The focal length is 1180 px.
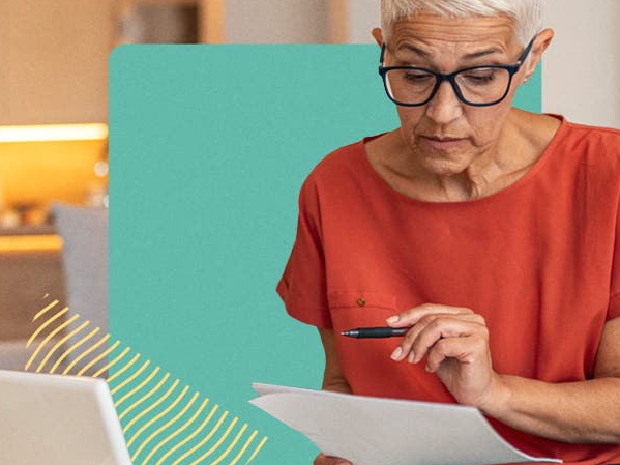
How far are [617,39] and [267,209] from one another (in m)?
1.68

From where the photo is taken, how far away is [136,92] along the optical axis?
1.67 meters

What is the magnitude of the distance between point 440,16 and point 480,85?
0.28 feet

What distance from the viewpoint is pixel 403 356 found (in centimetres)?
107

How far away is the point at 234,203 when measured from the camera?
165cm

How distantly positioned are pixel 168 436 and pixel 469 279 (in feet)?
1.76

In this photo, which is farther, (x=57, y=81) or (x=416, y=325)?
(x=57, y=81)

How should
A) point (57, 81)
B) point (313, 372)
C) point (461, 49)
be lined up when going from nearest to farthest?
point (461, 49) → point (313, 372) → point (57, 81)

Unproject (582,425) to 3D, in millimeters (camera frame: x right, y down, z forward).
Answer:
(281, 199, 1211)

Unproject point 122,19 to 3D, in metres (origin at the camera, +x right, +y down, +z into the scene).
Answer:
(-0.91, -1.03, 5.76)

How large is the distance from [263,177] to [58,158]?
466 cm

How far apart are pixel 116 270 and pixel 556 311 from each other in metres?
0.64

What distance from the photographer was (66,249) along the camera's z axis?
74.9 inches

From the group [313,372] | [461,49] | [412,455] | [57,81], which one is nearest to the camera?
[412,455]

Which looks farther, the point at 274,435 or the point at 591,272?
the point at 274,435

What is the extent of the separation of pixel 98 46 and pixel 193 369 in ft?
14.8

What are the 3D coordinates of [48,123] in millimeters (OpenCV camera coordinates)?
(-1291, -535, 5860)

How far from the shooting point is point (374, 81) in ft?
5.56

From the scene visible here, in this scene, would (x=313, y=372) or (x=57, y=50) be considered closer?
(x=313, y=372)

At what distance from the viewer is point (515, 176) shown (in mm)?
1358

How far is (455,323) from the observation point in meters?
1.09

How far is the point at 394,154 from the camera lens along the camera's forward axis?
1442 mm

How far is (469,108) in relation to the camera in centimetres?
125
